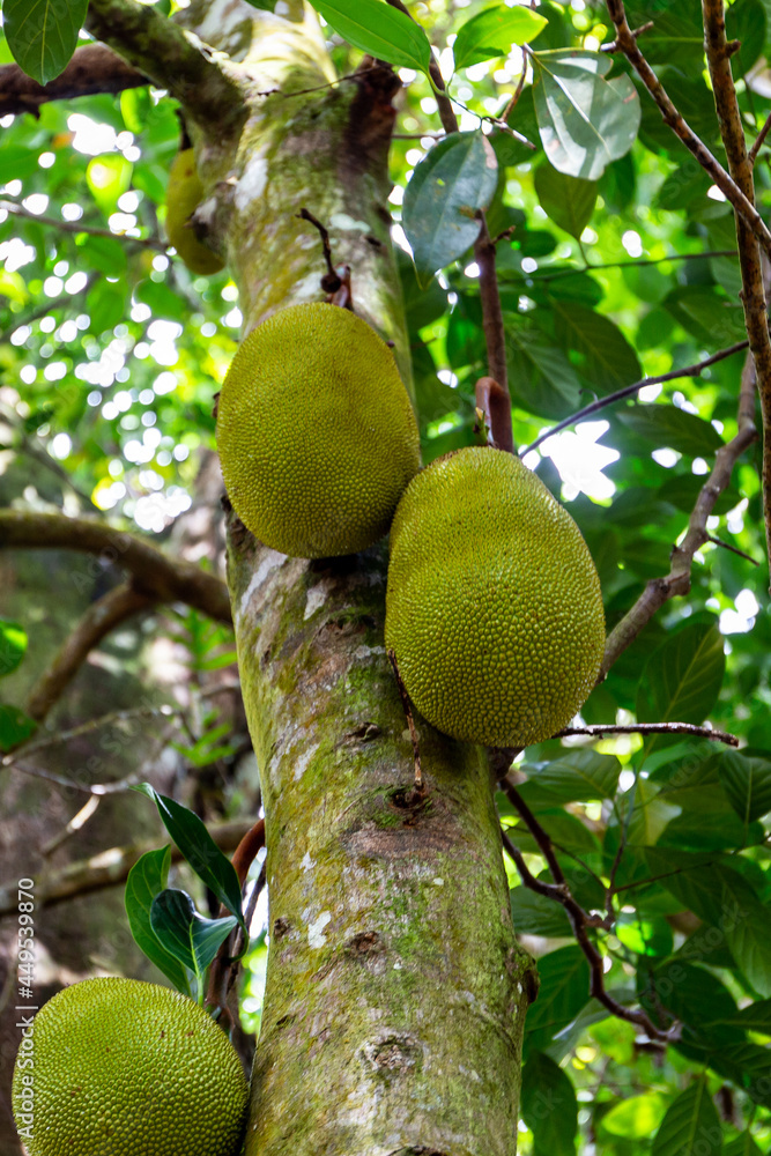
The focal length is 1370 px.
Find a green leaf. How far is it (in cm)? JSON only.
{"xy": [447, 199], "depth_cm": 146.4}
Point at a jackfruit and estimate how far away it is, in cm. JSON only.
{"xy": [493, 601], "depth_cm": 129.1}
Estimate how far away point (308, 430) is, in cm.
142.9
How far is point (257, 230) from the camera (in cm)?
181.1
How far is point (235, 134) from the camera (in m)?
1.941
